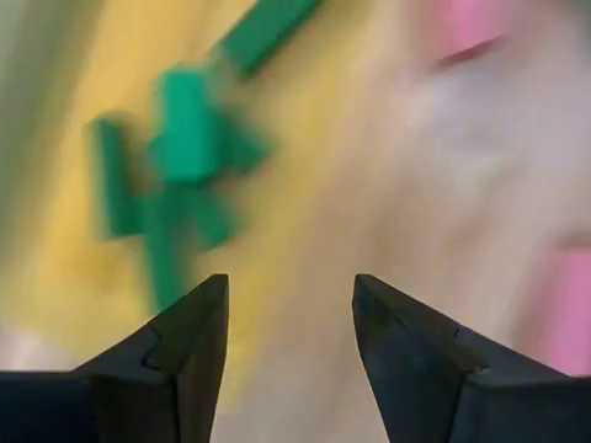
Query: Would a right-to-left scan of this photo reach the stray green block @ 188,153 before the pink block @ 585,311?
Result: no
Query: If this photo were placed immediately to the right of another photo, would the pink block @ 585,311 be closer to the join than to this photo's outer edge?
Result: no
